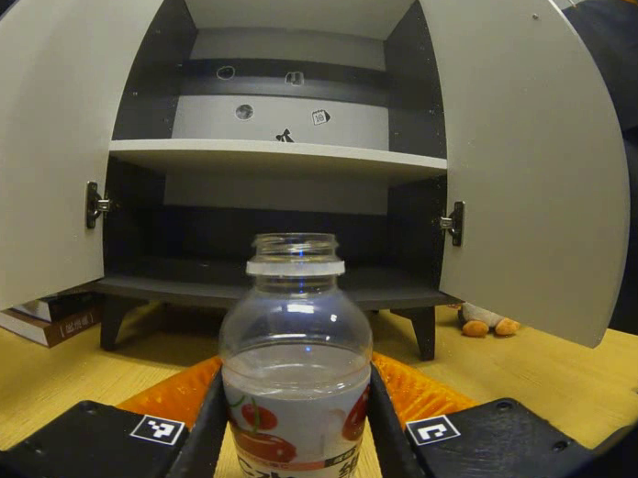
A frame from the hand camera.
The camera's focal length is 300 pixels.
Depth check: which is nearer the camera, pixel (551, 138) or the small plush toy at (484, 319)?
pixel (551, 138)
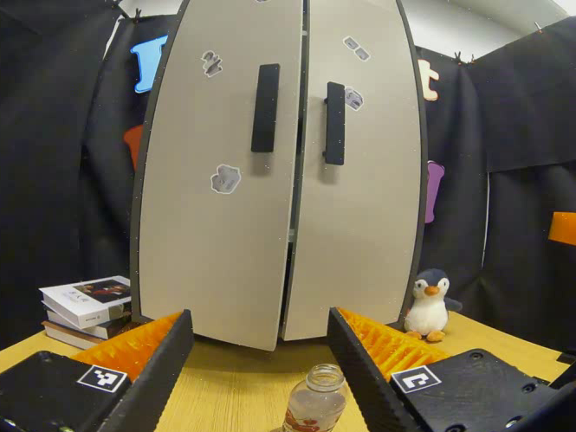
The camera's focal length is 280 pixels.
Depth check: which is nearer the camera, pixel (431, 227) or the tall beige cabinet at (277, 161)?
the tall beige cabinet at (277, 161)
